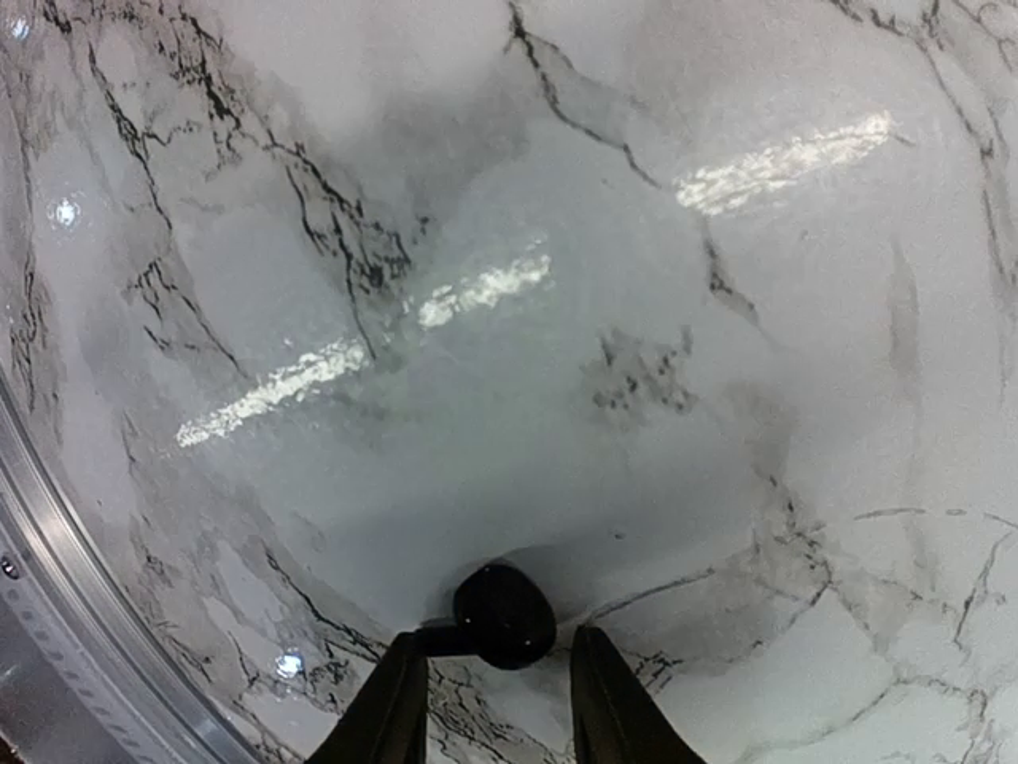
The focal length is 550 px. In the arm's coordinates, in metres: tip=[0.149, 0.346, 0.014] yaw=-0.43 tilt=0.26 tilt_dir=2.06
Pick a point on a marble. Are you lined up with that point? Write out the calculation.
Marble: at (621, 298)
Where the gripper would land: (501, 656)
Error right in the picture ~ 0.016 m
Error up in the picture ~ 0.066 m
Picture right, in the arm's axes = (cos(yaw), sin(yaw)) = (cos(-0.43), sin(-0.43)) = (0.909, -0.417)
Picture up, in the arm's axes = (-sin(yaw), cos(yaw)) = (0.417, 0.909)
Move = error right * picture right + error up * picture up = 0.016 * (0.909, -0.417) + 0.066 * (0.417, 0.909) = (0.042, 0.053) m
Goal = tip + move = (0.149, 0.346) + (0.042, 0.053) = (0.191, 0.399) m
Distance to move = sqrt(0.042**2 + 0.053**2) = 0.068 m
Lined up (within 0.02 m)? 0.068 >= 0.02, so no
